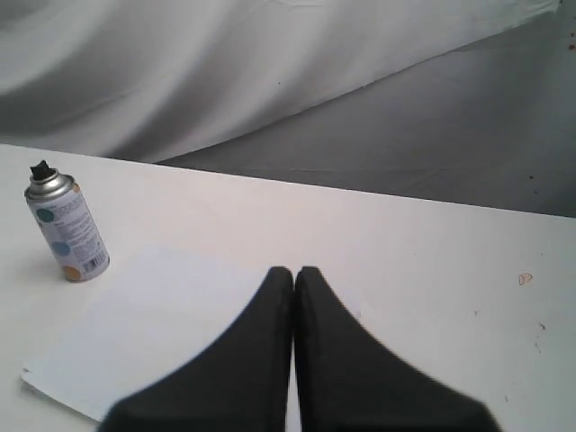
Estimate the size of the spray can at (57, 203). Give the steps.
True size ≈ 15.9 cm
Opposite edges: (38, 164), (94, 276)
Size in pixels = √((94 - 38)² + (276 - 164)²) = 125 px
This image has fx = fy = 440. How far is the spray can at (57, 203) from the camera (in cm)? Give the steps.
Depth = focal length × true size / size in pixels = 440 × 15.9 / 125 = 56.0 cm
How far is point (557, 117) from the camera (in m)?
0.78
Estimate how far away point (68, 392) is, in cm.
44.6
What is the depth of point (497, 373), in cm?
42.1
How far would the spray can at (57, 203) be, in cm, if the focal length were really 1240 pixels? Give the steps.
Depth = focal length × true size / size in pixels = 1240 × 15.9 / 125 = 157.7 cm
